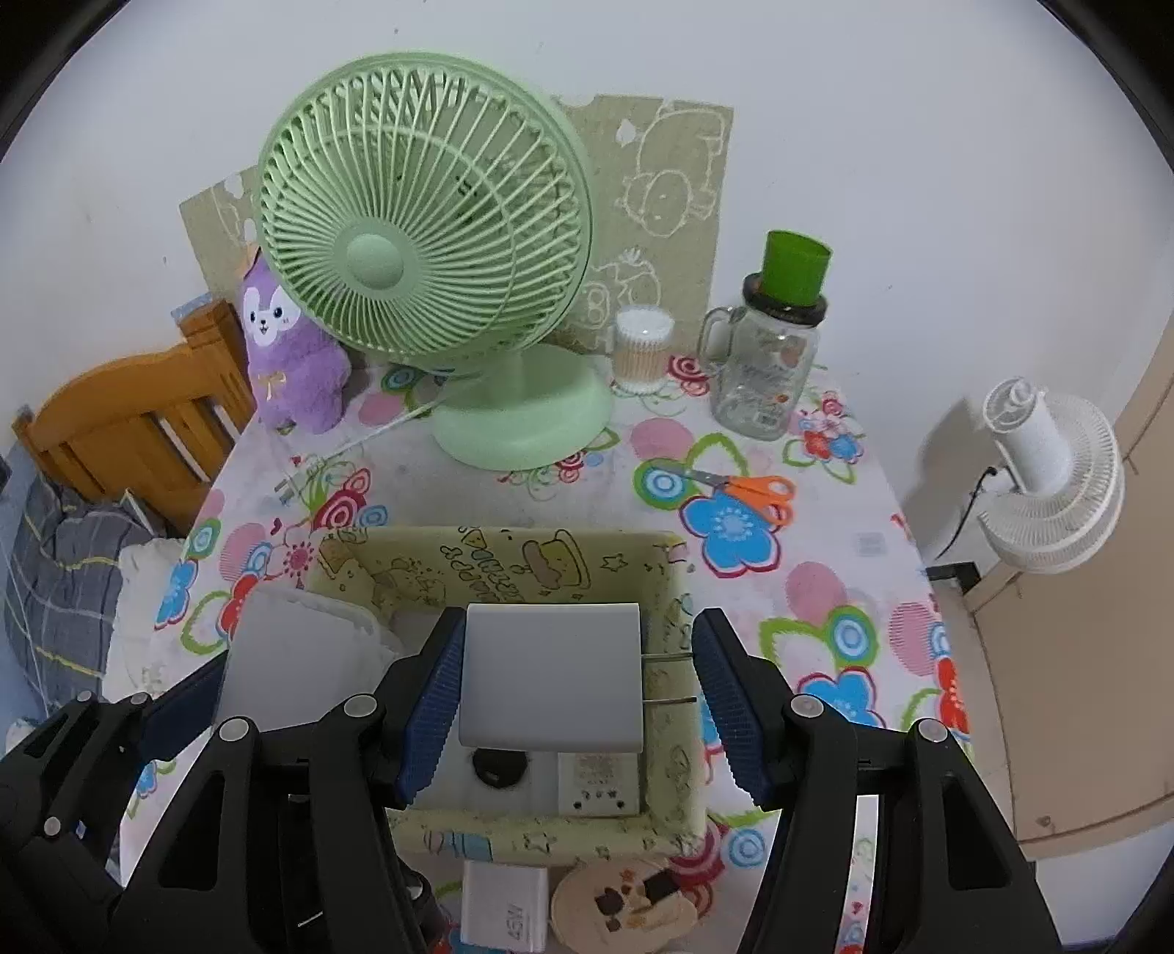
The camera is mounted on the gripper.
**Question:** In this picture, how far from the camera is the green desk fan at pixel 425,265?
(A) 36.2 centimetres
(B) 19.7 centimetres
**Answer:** B

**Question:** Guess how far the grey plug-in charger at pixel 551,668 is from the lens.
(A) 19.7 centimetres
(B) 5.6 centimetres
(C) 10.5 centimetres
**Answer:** C

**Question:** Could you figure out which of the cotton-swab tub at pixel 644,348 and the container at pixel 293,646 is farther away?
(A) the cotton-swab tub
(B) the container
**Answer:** A

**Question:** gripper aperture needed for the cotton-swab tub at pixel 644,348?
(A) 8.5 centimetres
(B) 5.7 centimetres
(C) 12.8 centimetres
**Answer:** B

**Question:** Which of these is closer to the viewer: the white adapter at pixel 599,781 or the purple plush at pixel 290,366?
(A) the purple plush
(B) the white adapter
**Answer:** B

